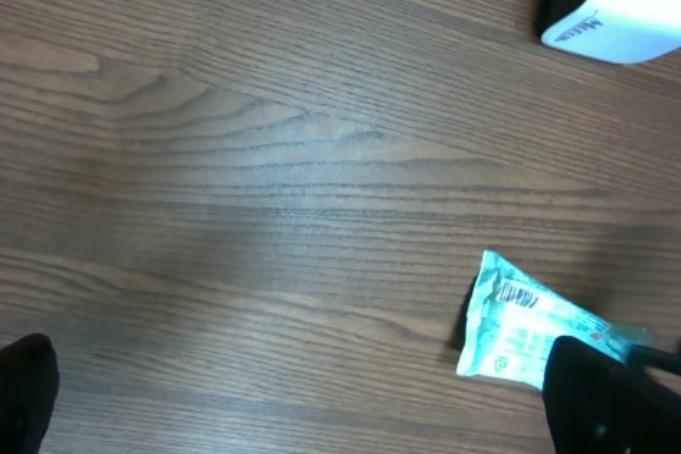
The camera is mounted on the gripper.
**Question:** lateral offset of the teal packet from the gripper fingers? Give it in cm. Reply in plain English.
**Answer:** That's 16.4 cm to the right.

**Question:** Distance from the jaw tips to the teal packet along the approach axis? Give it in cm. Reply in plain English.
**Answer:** Estimated 19.6 cm.

